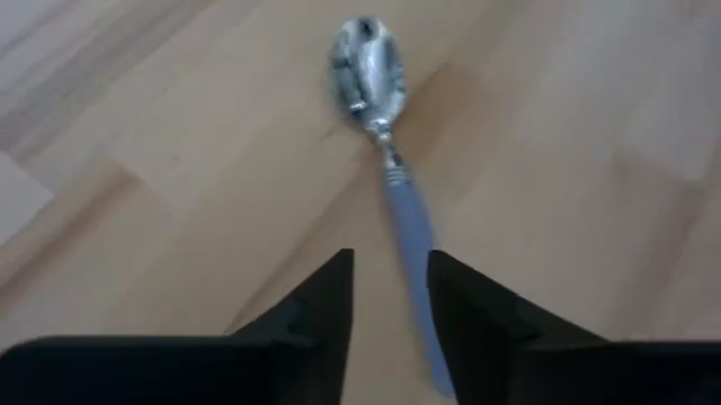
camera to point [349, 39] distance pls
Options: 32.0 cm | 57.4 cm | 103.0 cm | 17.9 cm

17.9 cm

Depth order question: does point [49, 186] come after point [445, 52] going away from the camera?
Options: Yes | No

No

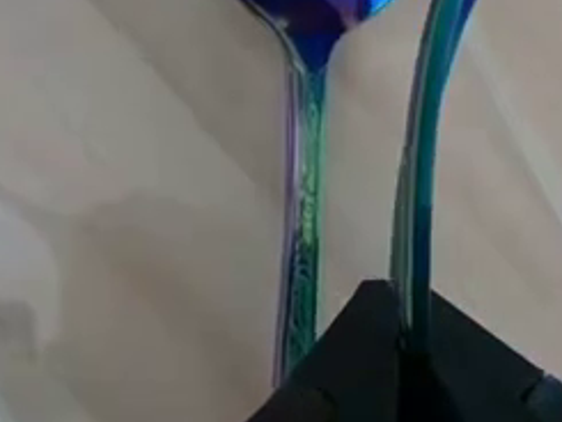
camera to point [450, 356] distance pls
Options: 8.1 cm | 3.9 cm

8.1 cm

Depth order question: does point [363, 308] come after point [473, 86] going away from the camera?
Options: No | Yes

No

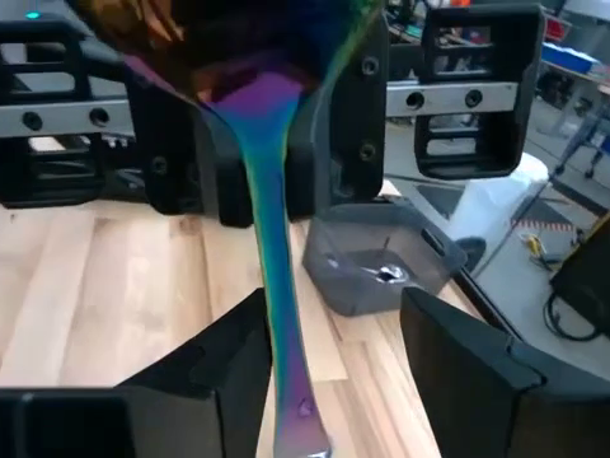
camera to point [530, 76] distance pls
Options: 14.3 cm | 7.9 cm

14.3 cm

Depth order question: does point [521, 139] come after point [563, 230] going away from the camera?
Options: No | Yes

No

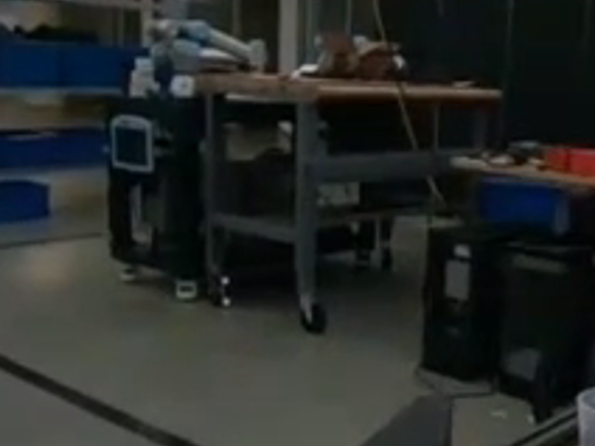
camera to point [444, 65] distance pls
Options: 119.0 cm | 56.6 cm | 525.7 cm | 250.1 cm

525.7 cm

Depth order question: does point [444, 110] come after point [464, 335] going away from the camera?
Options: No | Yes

Yes

